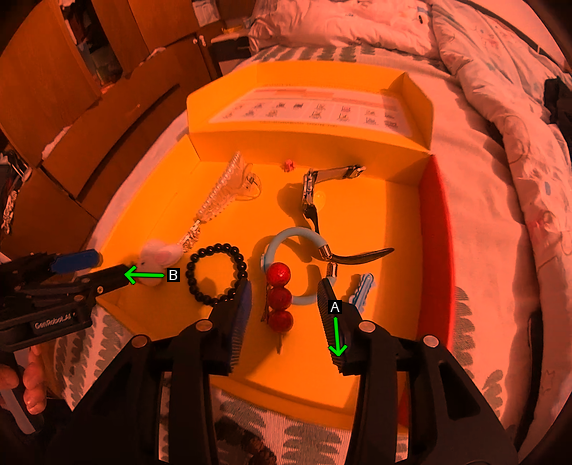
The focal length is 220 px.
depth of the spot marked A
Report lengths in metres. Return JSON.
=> {"result_m": 0.070}
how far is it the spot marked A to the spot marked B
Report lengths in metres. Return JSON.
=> {"result_m": 0.168}
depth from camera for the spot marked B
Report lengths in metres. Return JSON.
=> {"result_m": 0.148}
